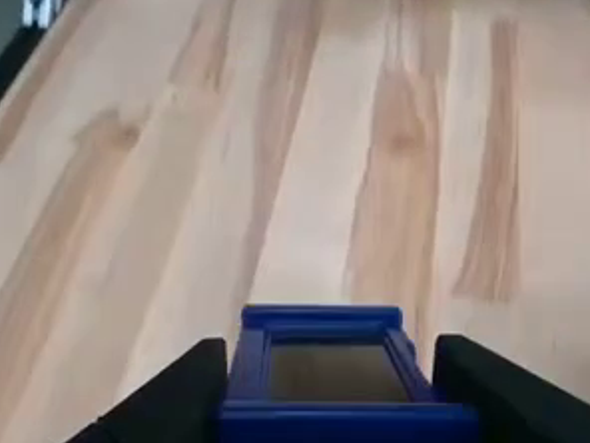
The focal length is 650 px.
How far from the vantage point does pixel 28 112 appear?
16.08 inches

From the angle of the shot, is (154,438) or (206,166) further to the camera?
(206,166)

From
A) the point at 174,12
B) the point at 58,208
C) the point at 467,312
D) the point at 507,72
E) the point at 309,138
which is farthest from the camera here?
the point at 174,12

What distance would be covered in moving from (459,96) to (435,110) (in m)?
0.021

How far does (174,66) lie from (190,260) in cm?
16.0

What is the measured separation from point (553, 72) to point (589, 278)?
0.162 meters

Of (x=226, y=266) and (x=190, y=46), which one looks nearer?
(x=226, y=266)

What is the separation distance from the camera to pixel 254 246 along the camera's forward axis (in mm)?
341

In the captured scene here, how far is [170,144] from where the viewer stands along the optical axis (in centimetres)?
38.9

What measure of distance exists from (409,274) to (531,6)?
0.842 ft

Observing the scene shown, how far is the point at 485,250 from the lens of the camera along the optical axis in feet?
1.113

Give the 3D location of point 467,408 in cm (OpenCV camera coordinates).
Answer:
(2.3, 2.5, 8.6)

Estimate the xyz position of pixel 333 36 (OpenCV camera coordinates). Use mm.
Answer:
(26, -126, 455)

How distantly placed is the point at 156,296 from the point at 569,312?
7.99 inches

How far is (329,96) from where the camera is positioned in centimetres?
41.5

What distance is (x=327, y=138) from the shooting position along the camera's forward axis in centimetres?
39.2

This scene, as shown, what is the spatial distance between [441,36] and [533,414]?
0.412 meters

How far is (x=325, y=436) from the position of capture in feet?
0.264

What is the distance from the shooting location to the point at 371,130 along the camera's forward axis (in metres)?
0.395

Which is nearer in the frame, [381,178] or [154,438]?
[154,438]

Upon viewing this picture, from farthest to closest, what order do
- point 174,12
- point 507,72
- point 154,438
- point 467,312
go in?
point 174,12 > point 507,72 > point 467,312 > point 154,438

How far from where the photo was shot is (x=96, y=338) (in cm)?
30.7

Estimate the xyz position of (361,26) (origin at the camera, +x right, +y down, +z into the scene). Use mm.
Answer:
(46, -135, 463)
